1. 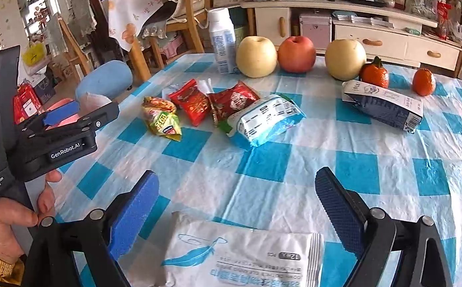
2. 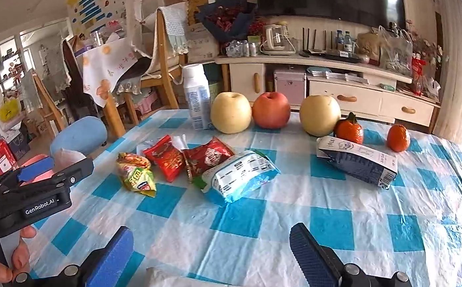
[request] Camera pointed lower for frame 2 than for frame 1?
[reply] no
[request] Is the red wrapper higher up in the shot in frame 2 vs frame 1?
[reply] no
